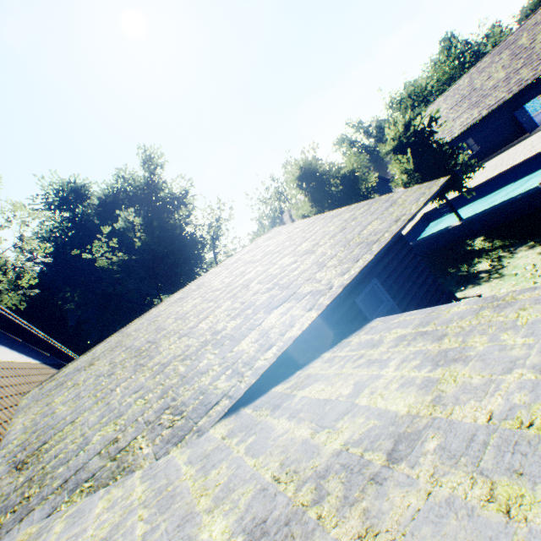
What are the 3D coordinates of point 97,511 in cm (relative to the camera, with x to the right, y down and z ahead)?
(-152, 212, 238)

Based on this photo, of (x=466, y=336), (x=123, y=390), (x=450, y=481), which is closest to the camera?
(x=450, y=481)

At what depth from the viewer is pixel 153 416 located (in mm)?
3602

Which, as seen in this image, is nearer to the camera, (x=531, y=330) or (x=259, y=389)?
(x=531, y=330)

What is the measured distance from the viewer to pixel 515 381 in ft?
4.57

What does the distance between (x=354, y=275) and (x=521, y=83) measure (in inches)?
1195

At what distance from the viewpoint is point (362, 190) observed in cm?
1647

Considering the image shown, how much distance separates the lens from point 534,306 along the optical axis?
200cm

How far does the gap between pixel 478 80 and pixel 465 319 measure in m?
35.3

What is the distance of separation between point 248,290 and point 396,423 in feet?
16.8

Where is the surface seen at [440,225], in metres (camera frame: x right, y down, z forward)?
(14.25, -3.78, 22.62)

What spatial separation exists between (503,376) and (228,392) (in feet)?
8.86

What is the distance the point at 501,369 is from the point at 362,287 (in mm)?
5311

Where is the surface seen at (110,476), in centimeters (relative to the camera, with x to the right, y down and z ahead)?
(-175, 225, 296)

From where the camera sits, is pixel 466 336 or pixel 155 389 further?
pixel 155 389

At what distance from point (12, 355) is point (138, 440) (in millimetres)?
8970

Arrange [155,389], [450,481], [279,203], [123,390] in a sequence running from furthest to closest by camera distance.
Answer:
1. [279,203]
2. [123,390]
3. [155,389]
4. [450,481]

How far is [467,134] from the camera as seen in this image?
26.1m

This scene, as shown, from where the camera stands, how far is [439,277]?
35.1 ft

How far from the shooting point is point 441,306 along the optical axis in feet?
9.78

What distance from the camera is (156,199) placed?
156 ft

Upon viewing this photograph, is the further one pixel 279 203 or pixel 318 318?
pixel 279 203

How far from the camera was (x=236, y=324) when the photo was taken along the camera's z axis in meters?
5.02
